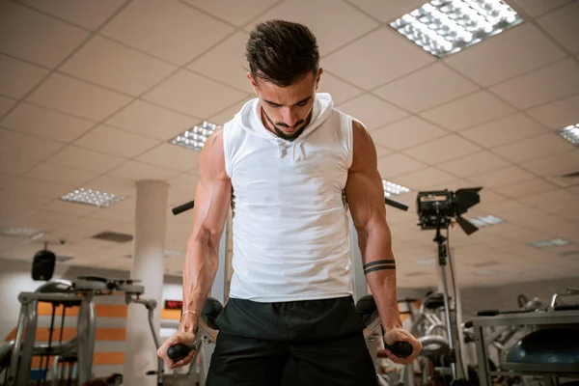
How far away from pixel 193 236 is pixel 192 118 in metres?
3.32

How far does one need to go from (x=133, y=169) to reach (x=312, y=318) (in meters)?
5.10

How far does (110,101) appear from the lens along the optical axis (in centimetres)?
415

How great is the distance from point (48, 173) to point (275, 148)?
5392 mm

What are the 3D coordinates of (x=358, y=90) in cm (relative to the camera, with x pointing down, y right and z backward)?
(-89, 60, -407)

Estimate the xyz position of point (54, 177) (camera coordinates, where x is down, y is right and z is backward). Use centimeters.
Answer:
(-20, -297, -595)

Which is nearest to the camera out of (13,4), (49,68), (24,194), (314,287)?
(314,287)

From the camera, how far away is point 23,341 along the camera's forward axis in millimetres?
4422

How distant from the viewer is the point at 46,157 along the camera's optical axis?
5.36 meters

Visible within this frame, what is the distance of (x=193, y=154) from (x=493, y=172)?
3.76 meters

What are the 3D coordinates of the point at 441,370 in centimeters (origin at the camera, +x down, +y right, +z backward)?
(155, 133, -411)

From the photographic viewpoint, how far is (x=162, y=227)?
6129 millimetres

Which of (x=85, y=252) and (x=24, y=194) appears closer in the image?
(x=24, y=194)

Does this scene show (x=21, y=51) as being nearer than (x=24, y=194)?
Yes

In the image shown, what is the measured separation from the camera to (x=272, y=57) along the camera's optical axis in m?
1.17

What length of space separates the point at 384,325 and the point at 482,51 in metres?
2.93

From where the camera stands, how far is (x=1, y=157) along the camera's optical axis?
5.31 m

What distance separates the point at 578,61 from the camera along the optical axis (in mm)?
3699

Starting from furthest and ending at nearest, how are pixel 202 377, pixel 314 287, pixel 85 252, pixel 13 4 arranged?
pixel 85 252
pixel 13 4
pixel 202 377
pixel 314 287

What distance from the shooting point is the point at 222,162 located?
1.40 metres

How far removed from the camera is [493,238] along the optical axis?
9.40m

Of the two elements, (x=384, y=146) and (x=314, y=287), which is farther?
(x=384, y=146)

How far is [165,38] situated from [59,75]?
107cm
